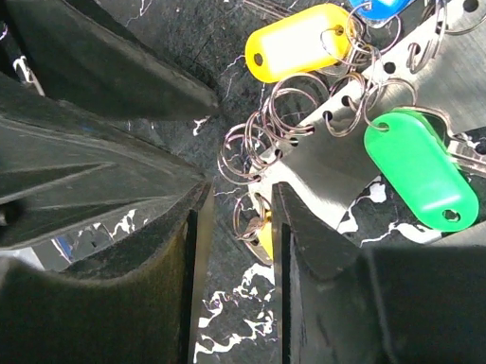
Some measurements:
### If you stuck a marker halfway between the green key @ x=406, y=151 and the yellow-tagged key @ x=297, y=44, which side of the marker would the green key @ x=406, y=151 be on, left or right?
Right

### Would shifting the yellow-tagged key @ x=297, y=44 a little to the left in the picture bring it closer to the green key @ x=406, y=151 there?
No

